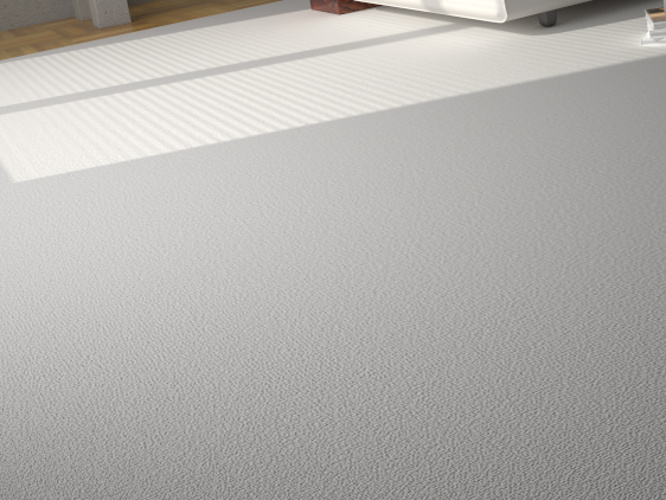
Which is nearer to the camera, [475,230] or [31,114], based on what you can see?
[475,230]

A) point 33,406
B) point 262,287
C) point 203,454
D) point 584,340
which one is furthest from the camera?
point 262,287

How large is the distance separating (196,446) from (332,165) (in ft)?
4.67

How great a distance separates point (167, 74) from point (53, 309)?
8.45ft

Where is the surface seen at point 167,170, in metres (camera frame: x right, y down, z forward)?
(-0.51, -0.25, 3.28)

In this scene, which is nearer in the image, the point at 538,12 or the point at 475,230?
the point at 475,230

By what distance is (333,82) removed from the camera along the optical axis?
4.06m

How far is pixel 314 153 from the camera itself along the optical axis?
3.18 m

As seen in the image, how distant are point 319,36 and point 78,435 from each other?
354 centimetres

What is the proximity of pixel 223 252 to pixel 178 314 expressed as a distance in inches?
12.6

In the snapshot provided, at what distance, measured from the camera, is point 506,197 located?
255cm

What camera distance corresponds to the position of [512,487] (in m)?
1.49

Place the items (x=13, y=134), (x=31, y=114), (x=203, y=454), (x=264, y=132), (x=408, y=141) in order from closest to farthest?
(x=203, y=454) → (x=408, y=141) → (x=264, y=132) → (x=13, y=134) → (x=31, y=114)

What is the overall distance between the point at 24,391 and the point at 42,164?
1707mm

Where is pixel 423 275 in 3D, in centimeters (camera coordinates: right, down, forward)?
(19, 5, 220)

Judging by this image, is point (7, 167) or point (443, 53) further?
point (443, 53)

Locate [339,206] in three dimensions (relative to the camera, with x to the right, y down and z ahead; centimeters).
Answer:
(2, -11, 269)

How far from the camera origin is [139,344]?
2.14 m

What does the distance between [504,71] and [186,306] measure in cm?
193

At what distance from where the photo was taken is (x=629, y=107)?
3.09 meters

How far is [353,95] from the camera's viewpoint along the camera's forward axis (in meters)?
3.81

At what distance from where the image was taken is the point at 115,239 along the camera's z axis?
2.74 metres

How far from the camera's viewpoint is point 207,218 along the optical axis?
278 cm
